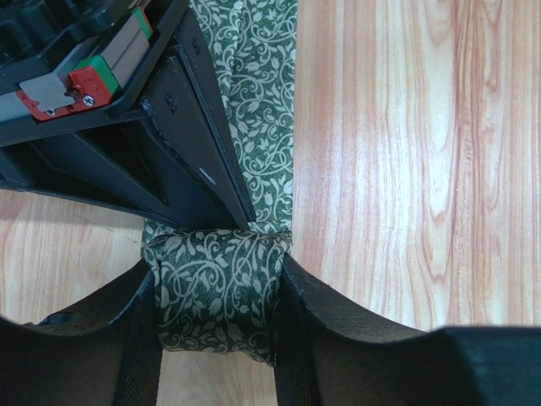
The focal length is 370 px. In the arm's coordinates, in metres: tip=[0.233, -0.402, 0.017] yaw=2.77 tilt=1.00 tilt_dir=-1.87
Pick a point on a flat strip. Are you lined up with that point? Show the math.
Flat strip: pixel (262, 90)
Where the gripper would land if lowered straight down: (219, 251)
Gap right in the picture ≈ 0.017 m
Gap up in the picture ≈ 0.066 m
Picture right, in the arm's axes = (cos(yaw), sin(yaw)) = (cos(2.77), sin(2.77)) = (-0.932, 0.363)
Picture up, in the arm's axes = (-sin(yaw), cos(yaw)) = (-0.363, -0.932)
Move = gap right × picture right + gap up × picture up = 0.017 × (-0.932, 0.363) + 0.066 × (-0.363, -0.932) = (-0.040, -0.055) m
Target = tip + move = (0.233, -0.402) + (-0.040, -0.055) = (0.193, -0.457) m
Distance to move = √((-0.040)² + (-0.055)²) = 0.068 m
Lined up (within 0.02 m)? 0.068 ≥ 0.02, so no
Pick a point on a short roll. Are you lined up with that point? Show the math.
Short roll: pixel (218, 291)
Where the gripper would land if lowered straight down: (219, 251)
Gap right in the picture ≈ 0.003 m
Gap up in the picture ≈ -0.012 m
Picture right, in the arm's axes = (cos(yaw), sin(yaw)) = (cos(2.77), sin(2.77)) = (-0.932, 0.363)
Picture up, in the arm's axes = (-sin(yaw), cos(yaw)) = (-0.363, -0.932)
Move = gap right × picture right + gap up × picture up = 0.003 × (-0.932, 0.363) + (-0.012) × (-0.363, -0.932) = (0.002, 0.012) m
Target = tip + move = (0.233, -0.402) + (0.002, 0.012) = (0.235, -0.390) m
Distance to move = √(0.002² + 0.012²) = 0.012 m
Lined up (within 0.02 m)? 0.012 < 0.02, so yes
